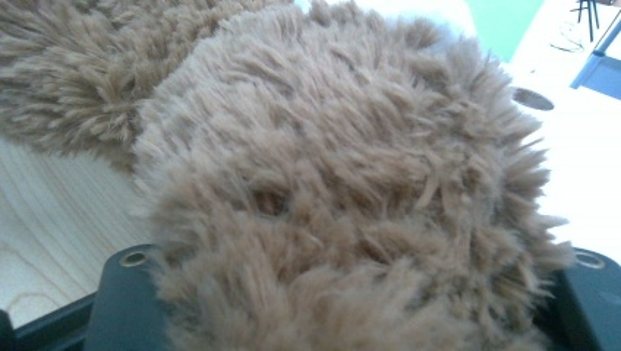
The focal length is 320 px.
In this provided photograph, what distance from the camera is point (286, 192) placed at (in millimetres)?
66

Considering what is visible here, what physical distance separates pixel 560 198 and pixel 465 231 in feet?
0.685

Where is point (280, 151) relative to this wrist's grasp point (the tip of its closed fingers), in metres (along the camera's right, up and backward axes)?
(-0.015, 0.012, 0.045)

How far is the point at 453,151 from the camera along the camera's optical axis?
67 mm

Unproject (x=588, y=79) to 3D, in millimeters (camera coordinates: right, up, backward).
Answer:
(1255, 431, -1427)

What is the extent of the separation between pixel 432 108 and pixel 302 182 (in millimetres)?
33

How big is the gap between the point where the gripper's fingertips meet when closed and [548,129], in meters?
0.279

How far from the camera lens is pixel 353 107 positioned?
0.068 metres

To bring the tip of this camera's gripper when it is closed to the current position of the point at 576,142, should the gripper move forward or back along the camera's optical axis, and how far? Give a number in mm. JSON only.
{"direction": "forward", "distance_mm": 165}

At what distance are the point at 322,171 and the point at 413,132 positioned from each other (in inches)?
0.84

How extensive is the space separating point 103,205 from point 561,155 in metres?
0.327

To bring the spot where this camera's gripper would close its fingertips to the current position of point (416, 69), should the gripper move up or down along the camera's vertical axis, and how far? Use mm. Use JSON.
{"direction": "up", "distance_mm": 30}

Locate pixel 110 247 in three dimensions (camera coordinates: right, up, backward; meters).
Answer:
(-0.091, -0.033, -0.144)

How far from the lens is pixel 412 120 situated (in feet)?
0.223

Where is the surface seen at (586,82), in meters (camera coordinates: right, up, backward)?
(1.254, 0.420, -1.434)

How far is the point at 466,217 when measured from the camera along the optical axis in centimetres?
6.3

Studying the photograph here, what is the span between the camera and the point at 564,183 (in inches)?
9.03

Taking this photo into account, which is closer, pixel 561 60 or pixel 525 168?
pixel 525 168

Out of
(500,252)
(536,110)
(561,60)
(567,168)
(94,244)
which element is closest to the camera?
(500,252)

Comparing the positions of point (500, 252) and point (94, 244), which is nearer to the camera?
point (500, 252)

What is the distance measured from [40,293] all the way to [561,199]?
294 millimetres

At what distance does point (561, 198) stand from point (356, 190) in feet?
0.732

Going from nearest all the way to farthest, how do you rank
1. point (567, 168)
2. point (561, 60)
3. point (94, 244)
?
point (94, 244) → point (567, 168) → point (561, 60)

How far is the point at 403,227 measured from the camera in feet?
0.207

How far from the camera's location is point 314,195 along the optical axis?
2.56 inches

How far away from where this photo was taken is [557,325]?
58 millimetres

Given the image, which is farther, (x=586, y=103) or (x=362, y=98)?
(x=586, y=103)
